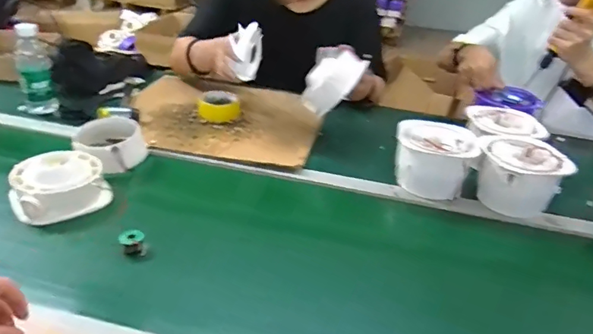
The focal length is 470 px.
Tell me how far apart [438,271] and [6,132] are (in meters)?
0.967

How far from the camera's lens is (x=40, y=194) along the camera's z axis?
0.705m

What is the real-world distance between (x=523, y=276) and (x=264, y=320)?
18.38 inches

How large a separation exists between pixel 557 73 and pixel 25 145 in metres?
1.242

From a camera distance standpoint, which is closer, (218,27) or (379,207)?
(379,207)

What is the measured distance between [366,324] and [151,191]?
1.537ft

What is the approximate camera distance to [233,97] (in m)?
1.121

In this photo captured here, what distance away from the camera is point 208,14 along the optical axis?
121.5 cm

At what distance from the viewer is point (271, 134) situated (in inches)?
40.36

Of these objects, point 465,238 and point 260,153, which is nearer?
point 465,238

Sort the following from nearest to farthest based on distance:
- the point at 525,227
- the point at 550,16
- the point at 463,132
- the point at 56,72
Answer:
the point at 525,227 < the point at 463,132 < the point at 56,72 < the point at 550,16

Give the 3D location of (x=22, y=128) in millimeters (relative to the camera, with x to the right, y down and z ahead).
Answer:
(-620, -87, 1069)

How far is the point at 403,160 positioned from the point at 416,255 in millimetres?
183

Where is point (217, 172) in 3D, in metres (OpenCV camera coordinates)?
(-0.157, 0.011, 0.938)

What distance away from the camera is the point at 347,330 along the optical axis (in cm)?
87.5

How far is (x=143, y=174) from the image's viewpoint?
0.872 meters

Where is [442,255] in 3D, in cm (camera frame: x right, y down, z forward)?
(26.3, 15.8, 84.8)

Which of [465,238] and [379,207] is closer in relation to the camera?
[465,238]

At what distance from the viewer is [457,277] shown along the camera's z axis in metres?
0.818

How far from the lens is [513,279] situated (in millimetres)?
756

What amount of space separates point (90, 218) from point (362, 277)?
0.497 m

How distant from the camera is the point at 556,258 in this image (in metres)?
0.721

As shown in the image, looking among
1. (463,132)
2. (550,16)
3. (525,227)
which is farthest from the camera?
(550,16)
